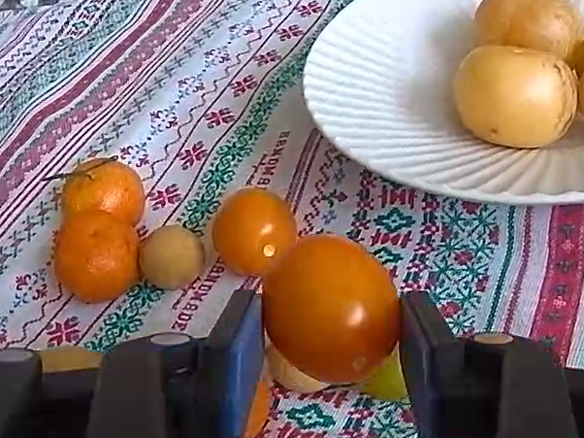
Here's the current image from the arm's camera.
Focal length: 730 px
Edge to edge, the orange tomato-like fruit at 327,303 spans 3.0 cm.
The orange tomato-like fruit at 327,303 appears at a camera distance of 14.1 cm.
